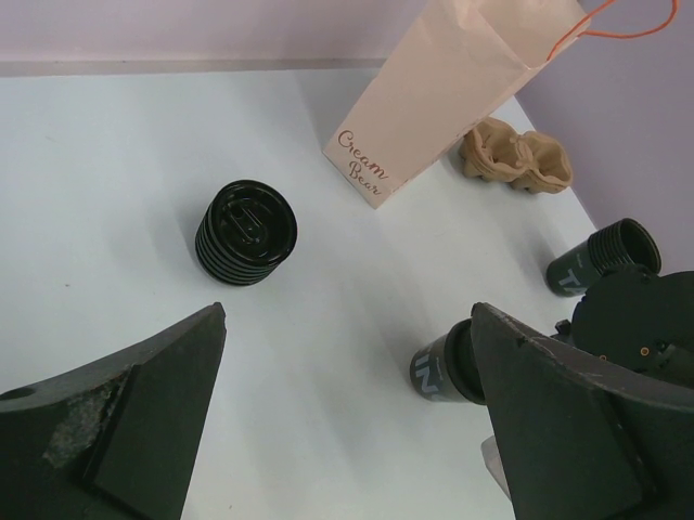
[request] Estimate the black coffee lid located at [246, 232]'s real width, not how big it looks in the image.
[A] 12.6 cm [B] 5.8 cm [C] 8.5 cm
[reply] C
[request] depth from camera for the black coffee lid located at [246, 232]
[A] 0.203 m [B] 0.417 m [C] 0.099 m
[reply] B
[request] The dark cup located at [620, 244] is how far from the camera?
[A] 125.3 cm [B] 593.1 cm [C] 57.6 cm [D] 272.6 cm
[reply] C
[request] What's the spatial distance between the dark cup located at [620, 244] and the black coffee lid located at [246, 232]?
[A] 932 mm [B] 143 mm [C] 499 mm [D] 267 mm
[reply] C
